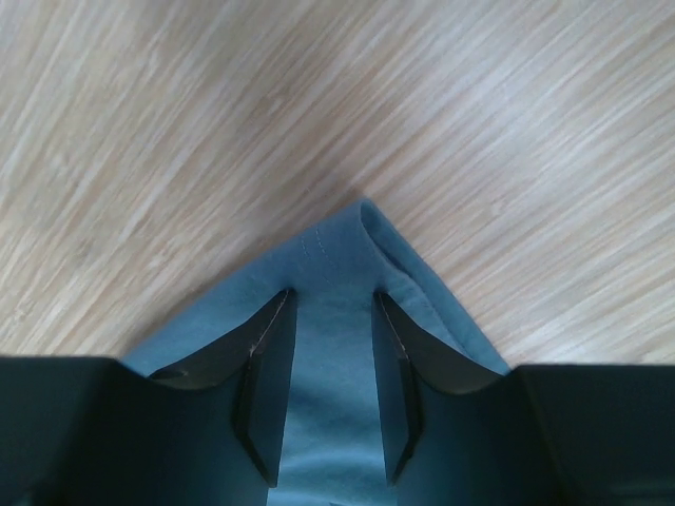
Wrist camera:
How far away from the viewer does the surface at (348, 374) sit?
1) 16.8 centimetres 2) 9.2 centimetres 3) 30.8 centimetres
1
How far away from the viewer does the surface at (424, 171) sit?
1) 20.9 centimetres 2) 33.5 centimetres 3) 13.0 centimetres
3
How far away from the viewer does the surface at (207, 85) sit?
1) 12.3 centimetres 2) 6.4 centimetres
1
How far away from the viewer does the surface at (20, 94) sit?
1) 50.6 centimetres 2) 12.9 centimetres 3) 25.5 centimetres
2
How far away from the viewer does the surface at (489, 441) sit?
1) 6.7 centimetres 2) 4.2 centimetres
2
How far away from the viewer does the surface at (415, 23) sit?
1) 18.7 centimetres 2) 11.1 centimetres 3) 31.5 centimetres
2
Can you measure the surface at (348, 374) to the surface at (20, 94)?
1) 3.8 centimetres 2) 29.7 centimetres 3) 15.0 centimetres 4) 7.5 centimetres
3
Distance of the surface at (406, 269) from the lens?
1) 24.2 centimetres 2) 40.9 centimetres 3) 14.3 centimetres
3
